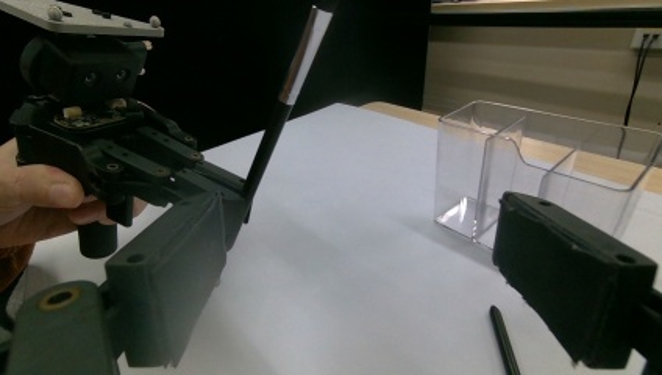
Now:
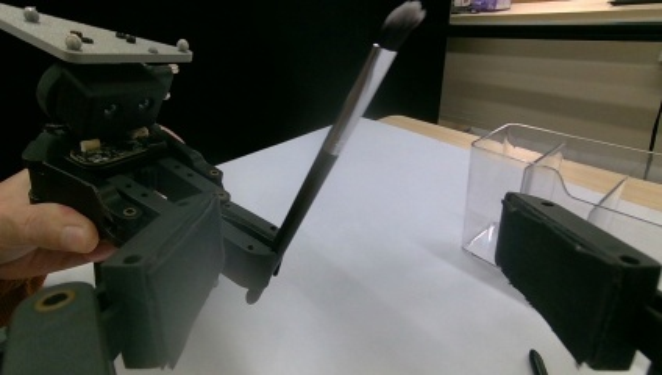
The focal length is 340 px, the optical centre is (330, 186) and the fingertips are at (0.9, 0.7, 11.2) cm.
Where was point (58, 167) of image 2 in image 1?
[44, 130]
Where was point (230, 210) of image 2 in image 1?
[203, 167]
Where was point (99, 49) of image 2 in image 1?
[78, 21]
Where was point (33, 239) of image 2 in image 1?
[23, 196]
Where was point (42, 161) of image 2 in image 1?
[29, 125]
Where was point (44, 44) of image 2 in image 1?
[29, 16]
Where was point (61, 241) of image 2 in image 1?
[50, 197]
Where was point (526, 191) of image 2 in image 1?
[489, 164]
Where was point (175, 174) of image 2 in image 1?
[153, 139]
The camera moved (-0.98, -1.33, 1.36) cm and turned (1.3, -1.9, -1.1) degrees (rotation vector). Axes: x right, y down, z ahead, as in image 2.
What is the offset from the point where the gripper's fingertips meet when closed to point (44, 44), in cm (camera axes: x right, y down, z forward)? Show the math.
Match in image 1: (29, 16)
Lens distortion: small
Corrected for the turn = (29, 16) rotated by (-1.3, 1.9, 1.1) degrees = (55, 25)
Parallax in y = 25 - 44 = -19 px
Pixels from centre = 25 - 186 = -161 px
Depth = (focal length * move down - pixels from centre * move ahead) / parallax = (340 * (-1.33) - (-161) * 1.36) / (-19) = (-452.2 - (-218.96)) / (-19) = -233.24 / (-19) = 12.3 cm
Right of the camera = (x - centre x) * depth / focal length = (44 - 330) * 12.3 / 340 = -10.3 cm
Down from the camera = (y - centre y) * depth / focal length = (44 - 186) * 12.3 / 340 = -5.1 cm
From the fingertips = (right, down, depth) - fingertips = (-10.3, -5.1, 12.3) - (0.9, 0.7, 11.2) = (-11.2, -5.8, 1.1) cm
Between the fingers? no
